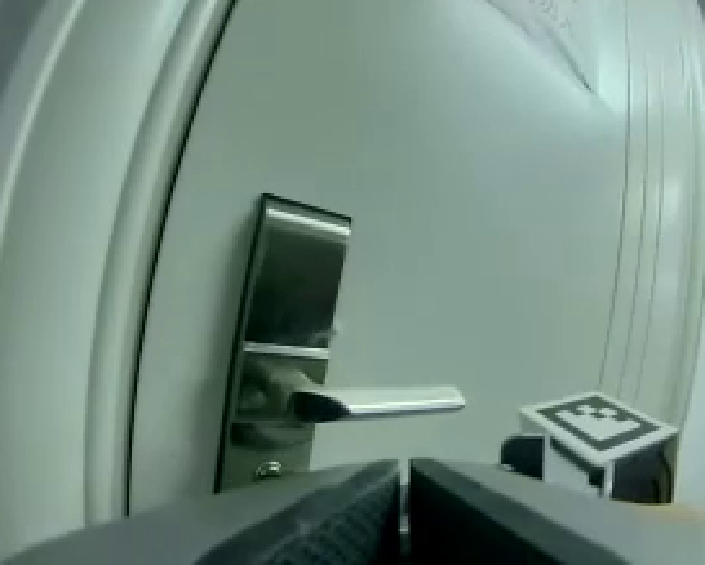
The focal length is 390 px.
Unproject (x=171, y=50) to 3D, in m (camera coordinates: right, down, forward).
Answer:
(-0.126, -0.156, 0.233)

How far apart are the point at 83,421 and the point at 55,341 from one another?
0.05 meters

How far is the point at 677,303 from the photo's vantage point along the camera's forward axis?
62.9 centimetres

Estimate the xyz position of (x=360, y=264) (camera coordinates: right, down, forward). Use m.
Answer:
(0.006, -0.014, 0.309)

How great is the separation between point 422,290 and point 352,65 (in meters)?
0.20

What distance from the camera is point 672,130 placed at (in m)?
0.61

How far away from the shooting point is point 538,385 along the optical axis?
16.78 inches

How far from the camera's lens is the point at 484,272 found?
37.3cm

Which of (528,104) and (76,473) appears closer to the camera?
(76,473)

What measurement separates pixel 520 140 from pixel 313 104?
24.1 cm

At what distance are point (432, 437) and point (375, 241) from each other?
0.641 ft

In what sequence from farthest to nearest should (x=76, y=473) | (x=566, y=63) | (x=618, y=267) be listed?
1. (x=618, y=267)
2. (x=566, y=63)
3. (x=76, y=473)

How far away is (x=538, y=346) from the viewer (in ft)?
1.38

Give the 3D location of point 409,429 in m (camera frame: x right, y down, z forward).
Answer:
(0.050, 0.135, 0.340)

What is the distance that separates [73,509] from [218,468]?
4.02 inches

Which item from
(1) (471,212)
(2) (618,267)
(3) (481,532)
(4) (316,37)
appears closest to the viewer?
(3) (481,532)

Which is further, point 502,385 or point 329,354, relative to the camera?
point 502,385

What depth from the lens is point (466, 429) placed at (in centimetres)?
37.4

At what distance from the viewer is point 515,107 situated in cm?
38.6

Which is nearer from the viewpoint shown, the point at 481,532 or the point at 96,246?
the point at 481,532

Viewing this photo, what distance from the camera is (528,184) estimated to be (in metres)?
0.40

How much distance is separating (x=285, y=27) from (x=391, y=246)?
196 mm

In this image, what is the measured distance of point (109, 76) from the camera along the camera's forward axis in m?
0.21
